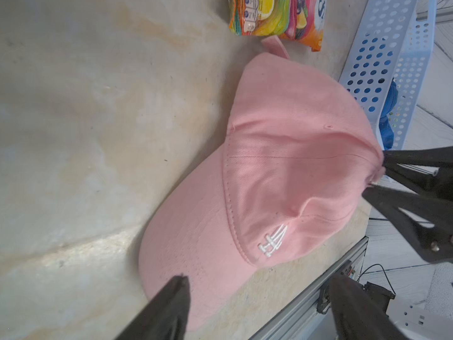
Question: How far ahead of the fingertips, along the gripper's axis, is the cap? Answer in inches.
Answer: 3.5 inches.

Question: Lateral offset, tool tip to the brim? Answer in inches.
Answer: 2.0 inches left.

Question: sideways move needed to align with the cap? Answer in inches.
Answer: 0.6 inches right.

